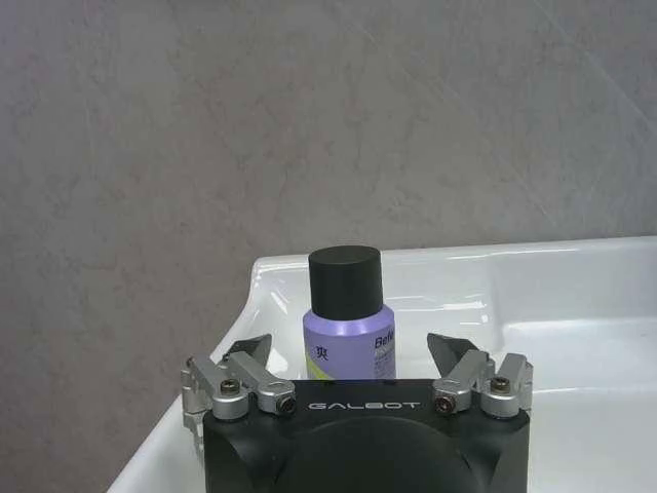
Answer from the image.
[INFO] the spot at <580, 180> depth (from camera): 0.359 m
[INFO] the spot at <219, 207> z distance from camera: 0.396 m
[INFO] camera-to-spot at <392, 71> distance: 0.350 m
